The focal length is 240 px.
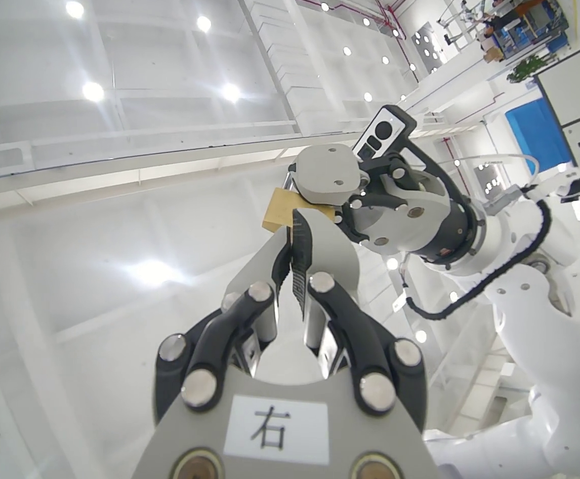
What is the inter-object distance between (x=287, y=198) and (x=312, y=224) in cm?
5.3

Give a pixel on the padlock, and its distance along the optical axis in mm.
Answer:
(281,211), 165 mm

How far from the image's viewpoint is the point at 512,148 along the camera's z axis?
496.0 cm

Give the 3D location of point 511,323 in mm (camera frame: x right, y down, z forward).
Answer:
(264, 100, 290)

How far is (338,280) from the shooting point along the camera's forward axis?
4.18 inches

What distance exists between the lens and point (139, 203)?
7.446 ft

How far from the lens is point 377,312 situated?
384.7 centimetres

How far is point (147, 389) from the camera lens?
1950 mm

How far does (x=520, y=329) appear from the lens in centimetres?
28.2

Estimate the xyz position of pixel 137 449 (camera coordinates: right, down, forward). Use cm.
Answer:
(-122.2, 170.7, 183.8)

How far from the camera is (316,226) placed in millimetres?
122

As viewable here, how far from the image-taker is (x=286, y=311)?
3.138m
